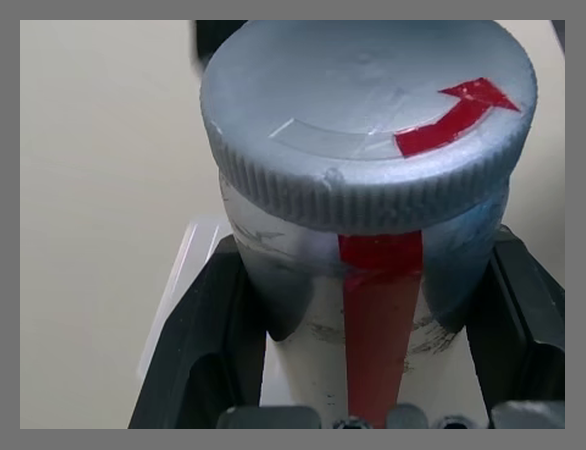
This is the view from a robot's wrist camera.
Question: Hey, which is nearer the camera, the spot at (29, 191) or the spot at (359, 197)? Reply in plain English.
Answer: The spot at (359, 197), by the look of it.

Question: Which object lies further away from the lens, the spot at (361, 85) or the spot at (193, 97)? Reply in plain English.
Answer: I'd go with the spot at (193, 97).

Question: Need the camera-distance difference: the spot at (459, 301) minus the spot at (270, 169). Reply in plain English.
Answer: By about 1.0 inches.

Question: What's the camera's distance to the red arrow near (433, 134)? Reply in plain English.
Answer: 2.5 inches or so.

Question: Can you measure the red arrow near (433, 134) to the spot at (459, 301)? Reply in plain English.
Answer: It comes to 1.6 inches.

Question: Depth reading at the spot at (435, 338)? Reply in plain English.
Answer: Its depth is about 3.7 inches.

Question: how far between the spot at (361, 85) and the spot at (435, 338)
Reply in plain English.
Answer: Just about 2.1 inches.

